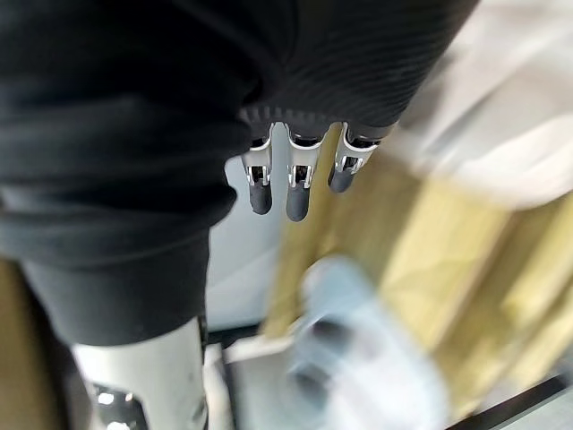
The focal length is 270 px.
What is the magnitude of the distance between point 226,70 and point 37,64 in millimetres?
25

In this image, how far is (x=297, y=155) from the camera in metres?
0.132

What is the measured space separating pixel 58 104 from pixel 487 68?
0.231 meters

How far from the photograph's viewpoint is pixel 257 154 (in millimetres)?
122

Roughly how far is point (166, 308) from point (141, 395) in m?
0.020

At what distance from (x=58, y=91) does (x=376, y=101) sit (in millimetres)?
62

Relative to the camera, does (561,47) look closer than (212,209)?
No

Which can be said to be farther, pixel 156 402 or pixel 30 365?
pixel 30 365

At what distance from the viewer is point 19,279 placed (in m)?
0.143

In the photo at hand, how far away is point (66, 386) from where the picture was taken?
0.612 ft

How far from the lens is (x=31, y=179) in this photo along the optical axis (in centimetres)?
4.0

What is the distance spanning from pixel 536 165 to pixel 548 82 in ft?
0.148

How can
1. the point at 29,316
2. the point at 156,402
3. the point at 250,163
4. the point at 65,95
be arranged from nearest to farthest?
the point at 65,95
the point at 156,402
the point at 250,163
the point at 29,316

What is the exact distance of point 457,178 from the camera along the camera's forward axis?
20.3 centimetres

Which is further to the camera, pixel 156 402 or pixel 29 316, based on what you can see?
pixel 29 316

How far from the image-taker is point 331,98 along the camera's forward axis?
6.2 centimetres

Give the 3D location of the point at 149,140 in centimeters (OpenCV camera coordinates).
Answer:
(-2.0, -1.3, 4.2)

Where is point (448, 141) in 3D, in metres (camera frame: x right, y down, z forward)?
(0.130, -0.063, 0.206)

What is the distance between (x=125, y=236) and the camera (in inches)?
1.78

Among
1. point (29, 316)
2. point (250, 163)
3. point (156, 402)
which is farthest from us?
point (29, 316)

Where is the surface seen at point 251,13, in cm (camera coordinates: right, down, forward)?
(-0.4, -3.0, 3.8)

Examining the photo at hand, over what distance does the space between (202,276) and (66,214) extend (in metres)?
0.028

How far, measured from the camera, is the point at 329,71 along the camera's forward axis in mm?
54
